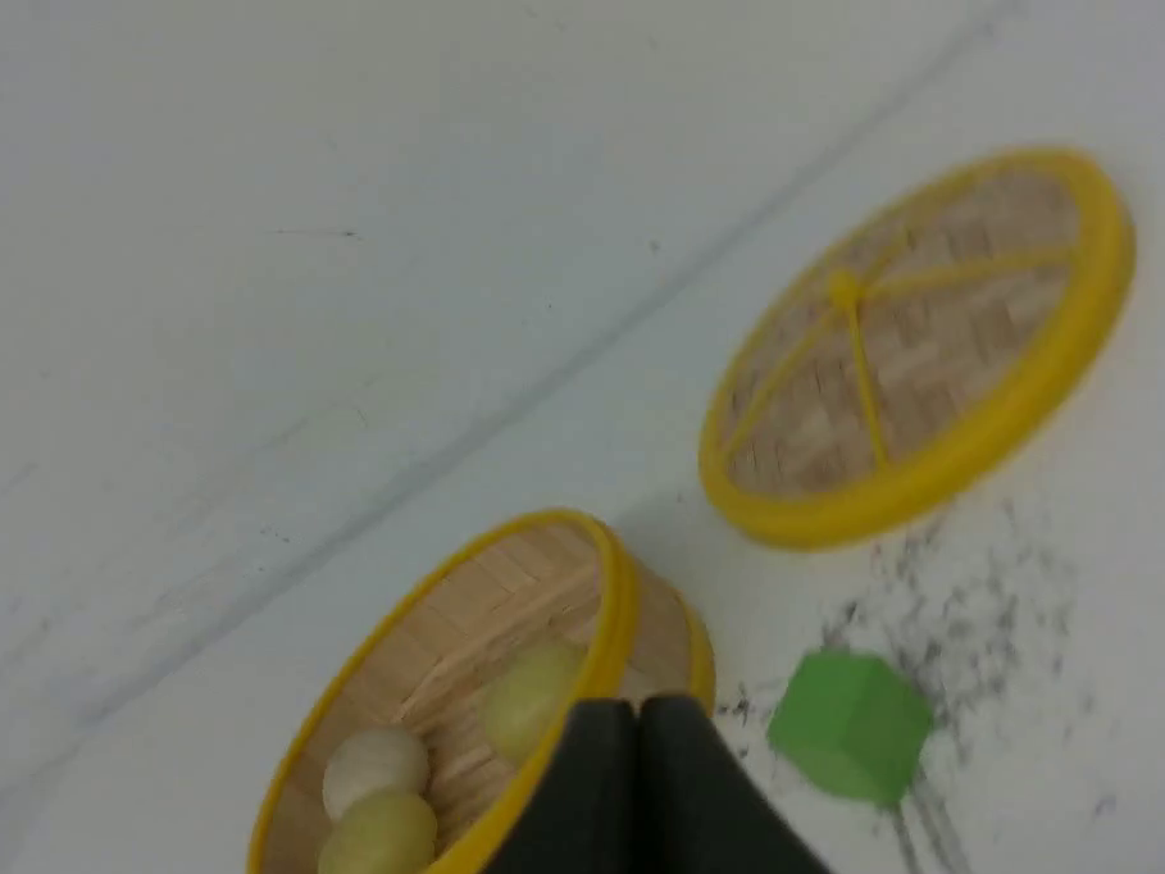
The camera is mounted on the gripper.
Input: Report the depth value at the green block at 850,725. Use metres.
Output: 0.365 metres
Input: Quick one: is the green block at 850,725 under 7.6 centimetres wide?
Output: yes
